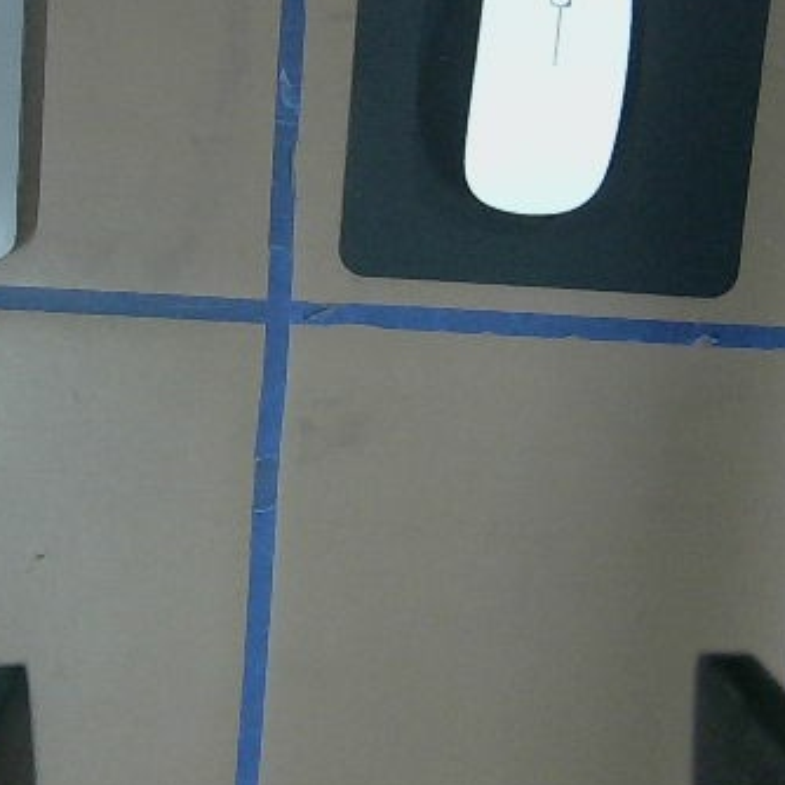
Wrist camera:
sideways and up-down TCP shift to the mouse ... right by 3.7 in, up by 5.3 in
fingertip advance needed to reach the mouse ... 10.6 in
